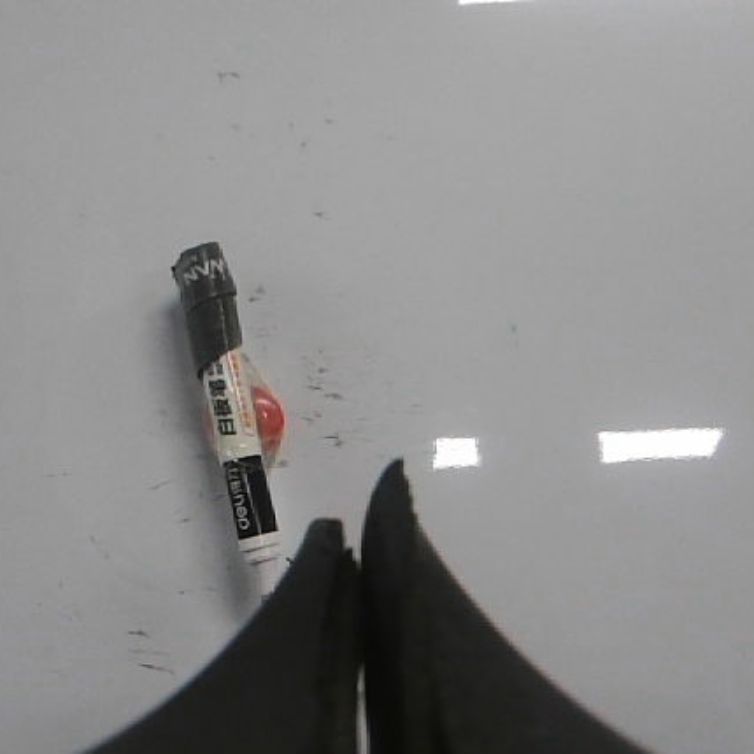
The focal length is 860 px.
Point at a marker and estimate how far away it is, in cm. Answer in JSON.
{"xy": [204, 281], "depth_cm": 31.4}
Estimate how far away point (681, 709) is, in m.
0.315
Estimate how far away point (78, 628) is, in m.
0.323
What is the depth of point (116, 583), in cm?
32.6
